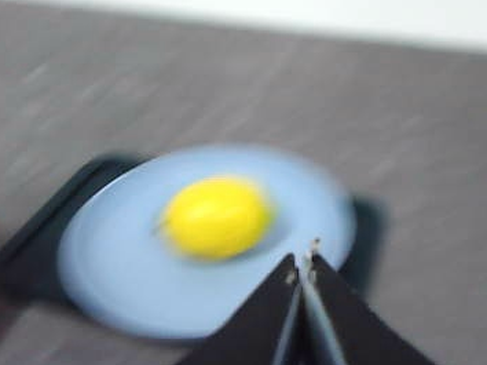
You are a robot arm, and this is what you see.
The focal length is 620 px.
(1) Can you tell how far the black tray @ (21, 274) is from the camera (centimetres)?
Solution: 45.0 centimetres
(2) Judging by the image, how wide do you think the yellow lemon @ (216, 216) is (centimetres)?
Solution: 7.5 centimetres
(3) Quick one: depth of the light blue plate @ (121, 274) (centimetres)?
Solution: 44.4 centimetres
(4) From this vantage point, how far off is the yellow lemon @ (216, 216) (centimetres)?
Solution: 43.0 centimetres
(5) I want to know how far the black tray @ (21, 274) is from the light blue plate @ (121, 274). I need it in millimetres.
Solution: 74 millimetres
